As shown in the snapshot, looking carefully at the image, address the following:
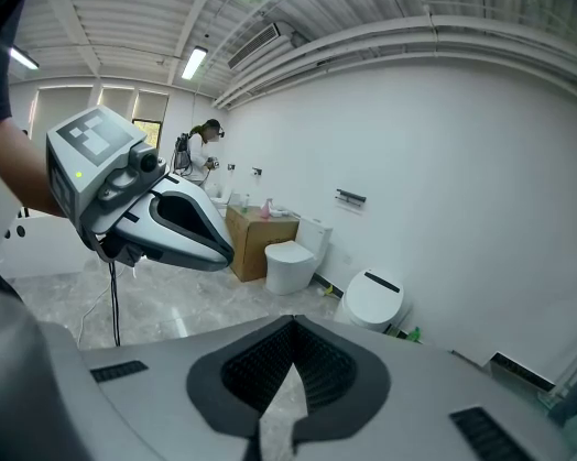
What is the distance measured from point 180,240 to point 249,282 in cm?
168.4

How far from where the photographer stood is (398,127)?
119.4 centimetres

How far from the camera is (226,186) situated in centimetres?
391.8

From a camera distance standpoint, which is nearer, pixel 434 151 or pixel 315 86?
pixel 434 151

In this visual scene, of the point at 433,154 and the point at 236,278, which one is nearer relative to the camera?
the point at 433,154

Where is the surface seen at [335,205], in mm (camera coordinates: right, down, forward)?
(508, -277, 1755)

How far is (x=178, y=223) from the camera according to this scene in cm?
16.4

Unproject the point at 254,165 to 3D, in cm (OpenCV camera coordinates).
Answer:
(-62.1, -119.5, 292.2)

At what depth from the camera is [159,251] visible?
11.6cm

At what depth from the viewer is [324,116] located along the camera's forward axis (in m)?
1.774

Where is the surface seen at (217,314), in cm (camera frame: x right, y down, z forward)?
(-57.8, 67.5, 120.8)

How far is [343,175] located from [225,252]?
5.748ft

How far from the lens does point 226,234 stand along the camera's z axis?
0.506 feet

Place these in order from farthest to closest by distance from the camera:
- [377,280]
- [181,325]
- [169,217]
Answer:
[377,280] > [181,325] > [169,217]

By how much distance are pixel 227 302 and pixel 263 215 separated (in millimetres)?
916

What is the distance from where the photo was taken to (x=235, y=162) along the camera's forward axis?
11.676ft

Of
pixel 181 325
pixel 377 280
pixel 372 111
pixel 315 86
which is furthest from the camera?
pixel 315 86

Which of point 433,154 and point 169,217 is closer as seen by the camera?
point 169,217

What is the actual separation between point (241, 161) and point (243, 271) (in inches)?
101.78

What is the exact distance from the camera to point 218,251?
5.56 inches

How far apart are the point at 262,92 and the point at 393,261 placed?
3.421 meters

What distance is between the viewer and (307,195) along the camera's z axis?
203.6cm

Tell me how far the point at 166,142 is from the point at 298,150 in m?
3.573
